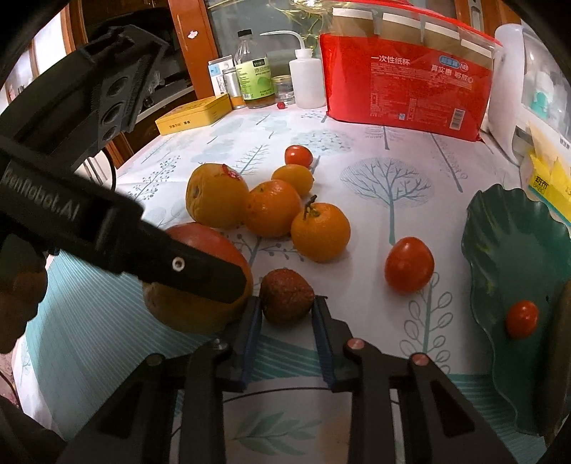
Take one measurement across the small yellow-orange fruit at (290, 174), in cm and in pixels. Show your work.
Actual span ≈ 3.3 cm
Opposite edges: (279, 167), (311, 187)
Span in pixels = √((311 - 279)² + (187 - 167)²) = 38 px
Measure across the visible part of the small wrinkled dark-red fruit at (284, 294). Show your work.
Actual span ≈ 3.2 cm
Opposite edges: (274, 270), (297, 323)
Span in pixels = √((297 - 274)² + (323 - 270)²) = 58 px
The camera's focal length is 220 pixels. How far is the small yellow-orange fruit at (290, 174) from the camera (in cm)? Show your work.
Distance = focal length · actual span / span in pixels = 220 · 3.3 / 38 = 19.1 cm
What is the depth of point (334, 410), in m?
0.091
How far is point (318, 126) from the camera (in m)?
0.299
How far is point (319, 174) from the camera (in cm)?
21.6
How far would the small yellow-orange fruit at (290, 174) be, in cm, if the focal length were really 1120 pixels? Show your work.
Distance = focal length · actual span / span in pixels = 1120 · 3.3 / 38 = 97.3 cm
